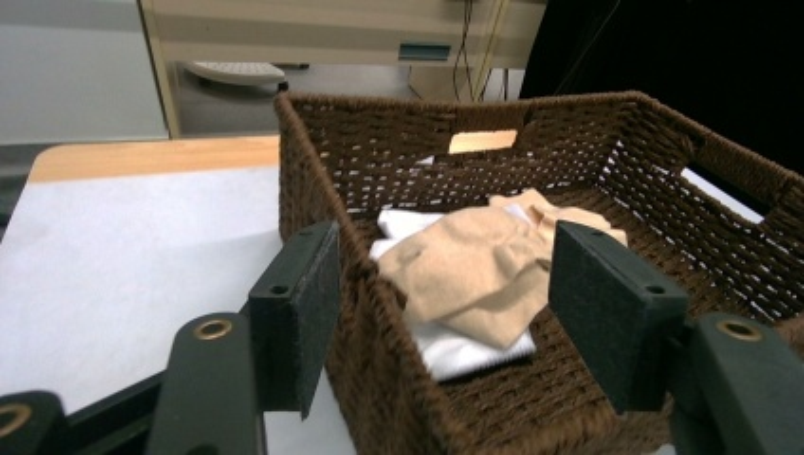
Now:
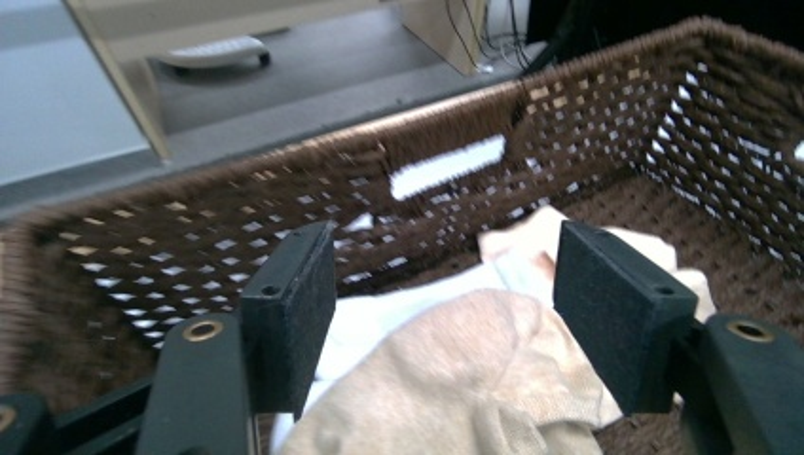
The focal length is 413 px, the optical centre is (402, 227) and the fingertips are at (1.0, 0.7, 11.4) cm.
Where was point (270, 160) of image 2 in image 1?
[397, 101]
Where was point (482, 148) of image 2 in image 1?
[504, 134]
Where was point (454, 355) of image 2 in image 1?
[482, 226]
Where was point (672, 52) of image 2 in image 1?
[619, 107]
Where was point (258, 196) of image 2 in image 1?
[385, 121]
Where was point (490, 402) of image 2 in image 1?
[503, 245]
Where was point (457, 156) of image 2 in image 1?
[489, 135]
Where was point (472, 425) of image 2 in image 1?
[493, 254]
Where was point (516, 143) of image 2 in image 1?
[523, 137]
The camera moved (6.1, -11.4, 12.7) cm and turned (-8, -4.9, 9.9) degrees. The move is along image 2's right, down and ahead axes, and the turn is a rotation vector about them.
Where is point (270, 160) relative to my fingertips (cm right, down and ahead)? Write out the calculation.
Same point in image 1: (397, 101)
Lens distortion: small
With the camera's turn undone = (397, 101) rotated by (8, 4.9, -9.9) degrees = (405, 35)
Parallax in x = 405 − 270 = 135 px
Pixels from centre = 405 − 402 = 3 px
Depth = (focal length × move right − pixels from centre × move ahead) / parallax = (413 × 6.1 − 3 × 12.7) / 135 = (2519.3 − 38.1) / 135 = 2481.2 / 135 = 18.4 cm
Right of the camera = (x − centre x) × depth / focal length = (270 − 402) × 18.4 / 413 = -5.9 cm
Down from the camera = (y − centre y) × depth / focal length = (160 − 227) × 18.4 / 413 = -3.0 cm
From the fingertips = (right, down, depth) − fingertips = (-5.9, -3.0, 18.4) − (1.0, 0.7, 11.4) = (-6.9, -3.7, 7.0) cm
Would closing now pinch that exact spot? no
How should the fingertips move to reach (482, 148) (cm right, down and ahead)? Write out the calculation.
Same point in image 1: (504, 134)
Lens distortion: small
With the camera's turn undone = (504, 134) rotated by (8, 4.9, -9.9) degrees = (524, 47)
Parallax in y = 47 − 148 = -101 px
Pixels from centre = 47 − 227 = -180 px
Depth = (focal length × move down − pixels from centre × move ahead) / parallax = (413 × (-11.4) − (-180) × 12.7) / (-101) = (-4708.2 − (-2286)) / (-101) = -2422.2 / (-101) = 24.0 cm
Right of the camera = (x − centre x) × depth / focal length = (482 − 402) × 24.0 / 413 = 4.6 cm
Down from the camera = (y − centre y) × depth / focal length = (148 − 227) × 24.0 / 413 = -4.6 cm
From the fingertips = (right, down, depth) − fingertips = (4.6, -4.6, 24.0) − (1.0, 0.7, 11.4) = (3.6, -5.3, 12.6) cm
Would closing now pinch that exact spot? no
